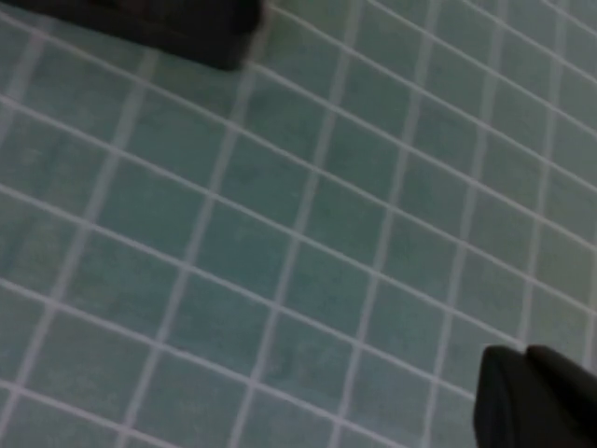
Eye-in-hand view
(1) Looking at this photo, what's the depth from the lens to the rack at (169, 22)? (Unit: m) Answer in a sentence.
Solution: In camera coordinates, the rack at (169, 22) has a depth of 0.294 meters.
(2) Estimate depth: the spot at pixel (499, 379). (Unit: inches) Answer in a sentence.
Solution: Seen from the camera, the spot at pixel (499, 379) lies at a depth of 4.1 inches.
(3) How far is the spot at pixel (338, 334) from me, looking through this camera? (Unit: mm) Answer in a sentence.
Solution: Along the camera's viewing axis, the spot at pixel (338, 334) is 320 millimeters out.
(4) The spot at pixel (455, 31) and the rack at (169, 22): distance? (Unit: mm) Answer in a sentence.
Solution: The straight-line distance between the spot at pixel (455, 31) and the rack at (169, 22) is 202 millimeters.
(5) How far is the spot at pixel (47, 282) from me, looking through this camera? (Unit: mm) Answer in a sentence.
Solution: Along the camera's viewing axis, the spot at pixel (47, 282) is 271 millimeters out.
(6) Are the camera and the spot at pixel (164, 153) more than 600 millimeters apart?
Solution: no
